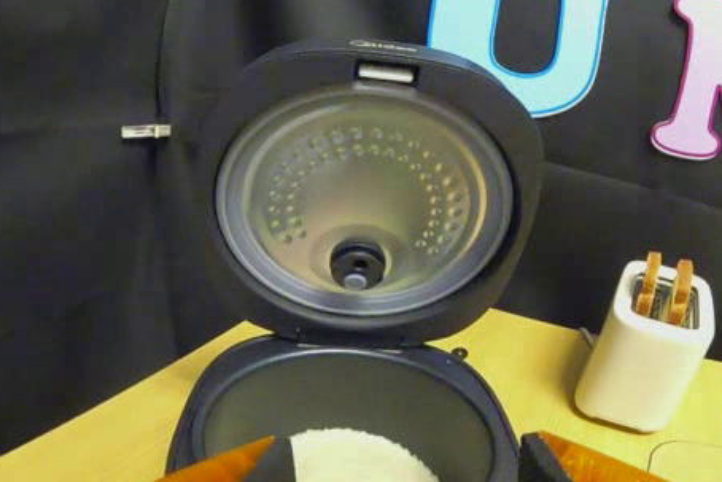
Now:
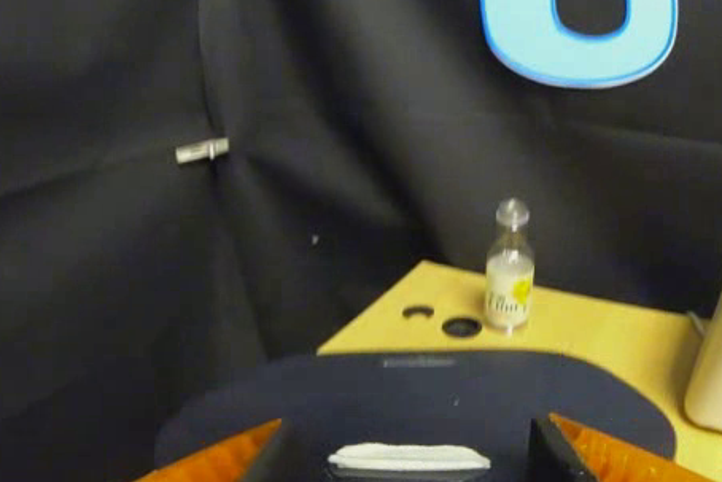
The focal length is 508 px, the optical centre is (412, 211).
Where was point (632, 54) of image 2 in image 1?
[552, 92]
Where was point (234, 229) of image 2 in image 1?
[160, 211]
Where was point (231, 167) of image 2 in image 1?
[168, 151]
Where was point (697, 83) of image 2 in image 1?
[607, 123]
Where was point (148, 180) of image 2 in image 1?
[92, 151]
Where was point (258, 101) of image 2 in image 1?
[205, 93]
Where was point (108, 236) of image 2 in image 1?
[45, 197]
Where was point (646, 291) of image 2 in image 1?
[540, 298]
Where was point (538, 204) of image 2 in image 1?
hidden
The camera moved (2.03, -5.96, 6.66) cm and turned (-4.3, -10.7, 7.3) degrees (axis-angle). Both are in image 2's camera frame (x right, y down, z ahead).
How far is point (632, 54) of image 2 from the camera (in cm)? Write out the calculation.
Same point in image 1: (552, 92)
Lens distortion: too large to triangulate
Estimated depth ≈ 62.1 cm
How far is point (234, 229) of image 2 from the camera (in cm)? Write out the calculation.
Same point in image 1: (160, 211)
Lens distortion: too large to triangulate
Estimated depth ≈ 95.9 cm
